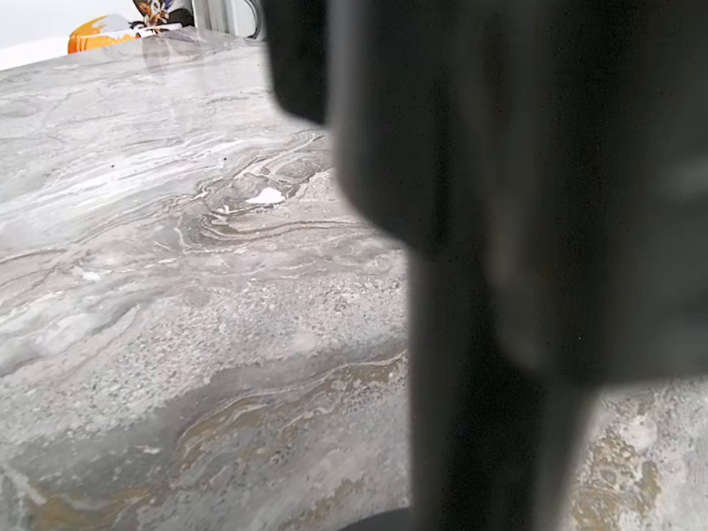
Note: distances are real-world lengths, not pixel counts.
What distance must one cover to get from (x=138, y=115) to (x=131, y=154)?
0.224 feet

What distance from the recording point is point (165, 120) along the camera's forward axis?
0.417 metres

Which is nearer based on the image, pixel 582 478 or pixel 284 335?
pixel 582 478

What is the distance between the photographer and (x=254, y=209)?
309 millimetres

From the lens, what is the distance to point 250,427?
18.6 centimetres

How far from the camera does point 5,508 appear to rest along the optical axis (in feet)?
0.544

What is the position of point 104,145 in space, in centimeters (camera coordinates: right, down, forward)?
(-15.4, -7.0, 37.6)

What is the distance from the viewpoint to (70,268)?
0.264 meters

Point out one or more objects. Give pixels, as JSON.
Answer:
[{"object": "black pole", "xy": [479, 472]}]

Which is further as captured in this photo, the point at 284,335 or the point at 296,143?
the point at 296,143

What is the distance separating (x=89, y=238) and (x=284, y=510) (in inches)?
7.12

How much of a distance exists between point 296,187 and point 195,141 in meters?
0.094

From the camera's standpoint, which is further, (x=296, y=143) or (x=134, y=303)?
(x=296, y=143)

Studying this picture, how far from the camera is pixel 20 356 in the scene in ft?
0.713

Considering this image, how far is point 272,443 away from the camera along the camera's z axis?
18.0cm

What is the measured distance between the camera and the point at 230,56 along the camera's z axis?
1.853ft

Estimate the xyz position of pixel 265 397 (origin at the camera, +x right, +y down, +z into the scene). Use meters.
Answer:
(-0.030, 0.045, 0.197)

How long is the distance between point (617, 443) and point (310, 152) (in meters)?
0.269
